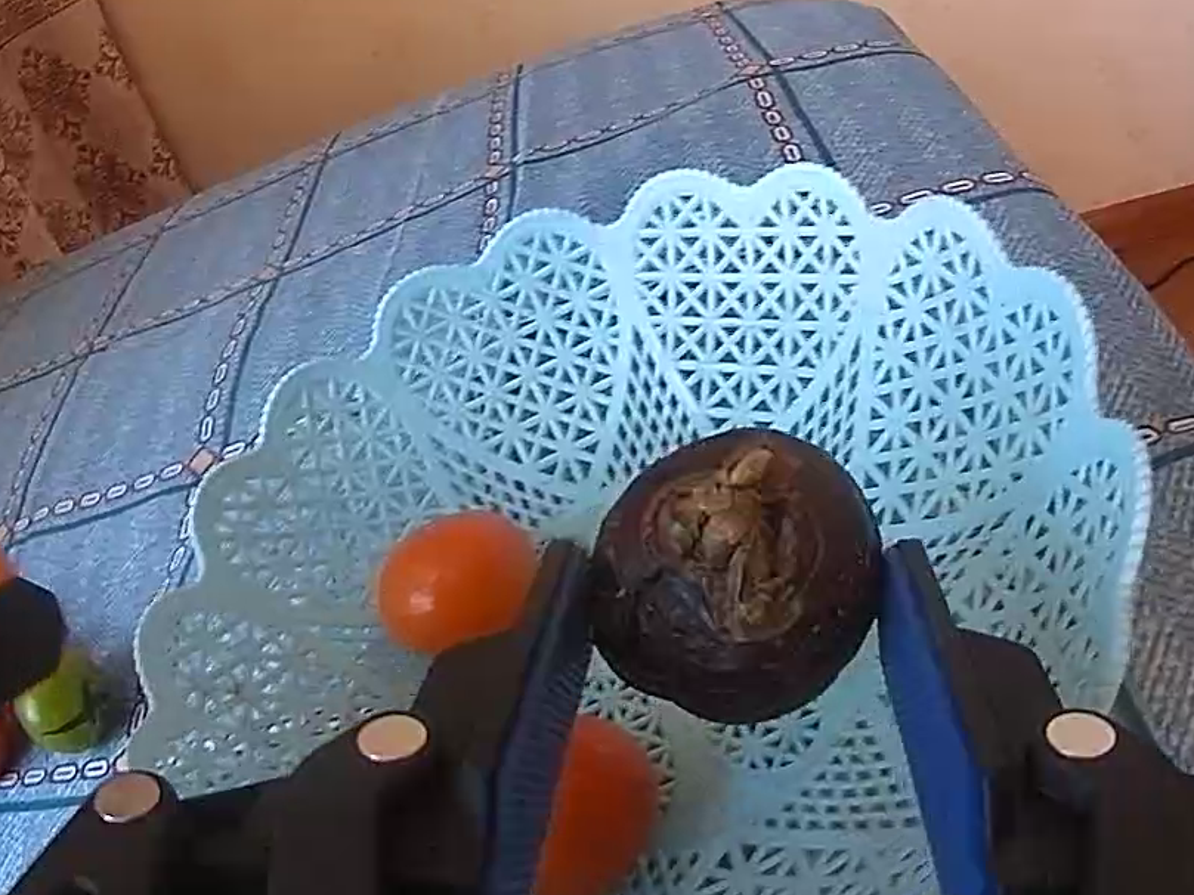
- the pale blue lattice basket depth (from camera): 0.252m
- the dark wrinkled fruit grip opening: 0.036m
